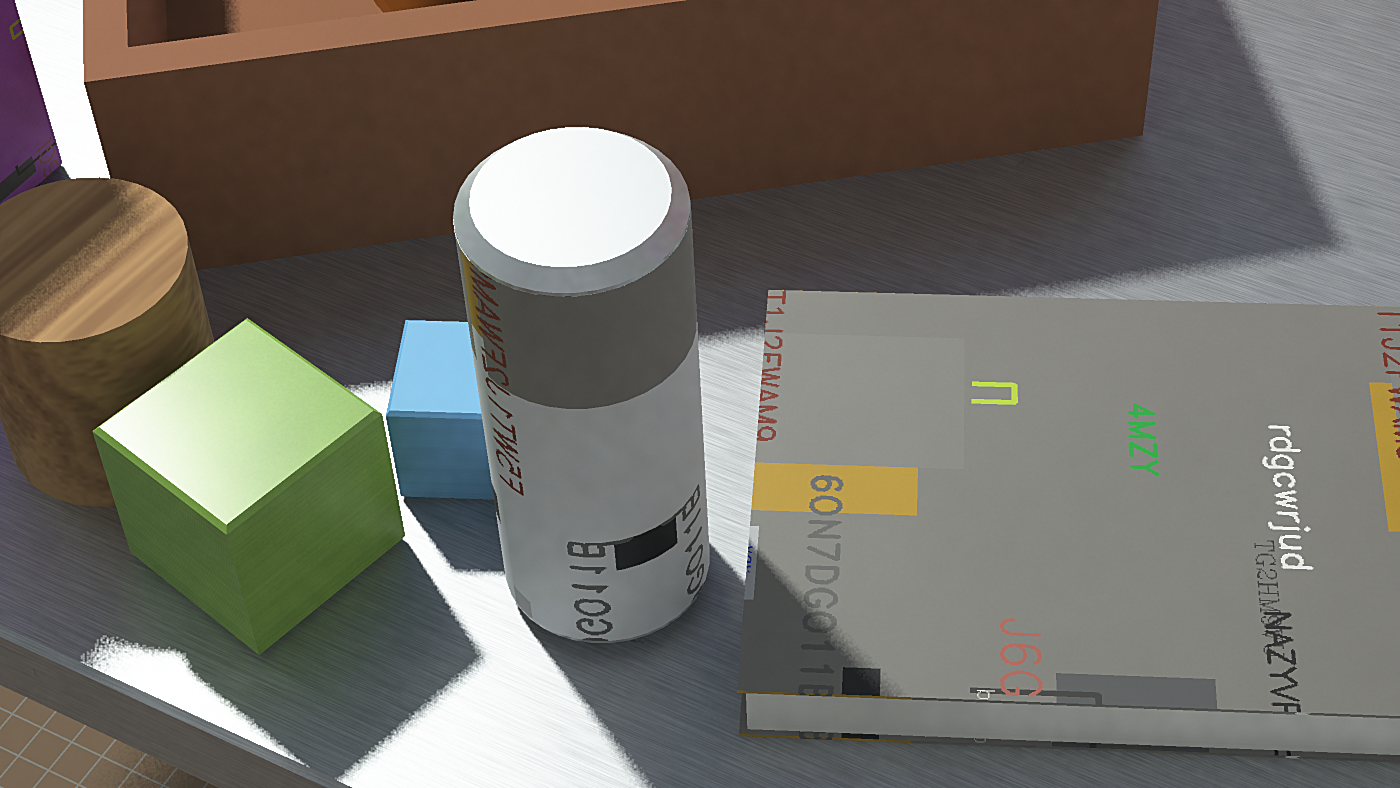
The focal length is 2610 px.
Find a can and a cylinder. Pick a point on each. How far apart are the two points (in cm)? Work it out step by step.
Can: at (588, 378), depth ≈ 58.5 cm
Cylinder: at (88, 321), depth ≈ 65.7 cm
Gap across the image ≈ 13.0 cm
Depth gap = 65.7 - 58.5 = 7.2 cm
Total distance = √(gap across the image² + depth gap²) = √(13.0² + 7.2²) = 14.9 cm
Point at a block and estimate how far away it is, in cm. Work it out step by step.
Pixel: (252, 483)
Edge pixels: (169, 376), (341, 587)
Apparent span = √((341 - 169)² + (587 - 376)²) = 272 px
Physical span ≈ 7.0 cm
Depth = focal length × physical span / apparent span = 2610 × 7.0 / 272 = 67.2 cm
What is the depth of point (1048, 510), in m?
0.66
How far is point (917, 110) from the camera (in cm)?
76.1
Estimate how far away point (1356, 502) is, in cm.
66.1
